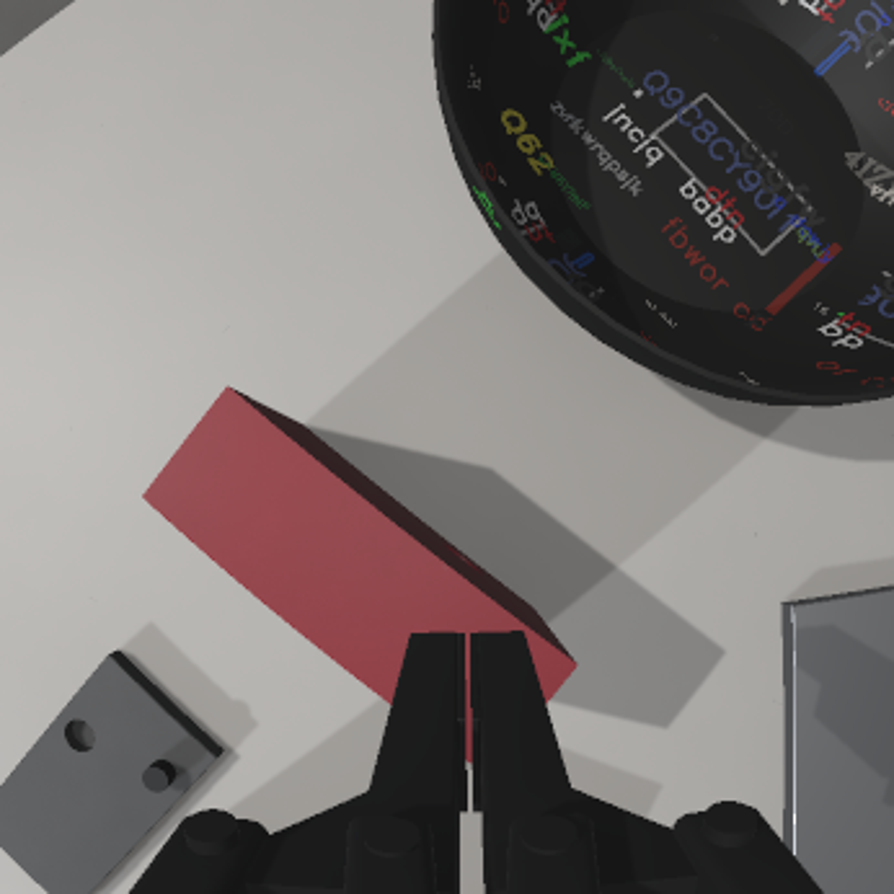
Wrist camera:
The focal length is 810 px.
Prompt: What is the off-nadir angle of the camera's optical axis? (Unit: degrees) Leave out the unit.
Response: 4

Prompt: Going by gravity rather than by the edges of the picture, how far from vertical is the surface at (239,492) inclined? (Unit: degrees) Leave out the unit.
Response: 90

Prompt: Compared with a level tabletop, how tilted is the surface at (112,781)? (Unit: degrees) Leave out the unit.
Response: 0

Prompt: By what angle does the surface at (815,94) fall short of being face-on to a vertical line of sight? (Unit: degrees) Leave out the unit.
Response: 1

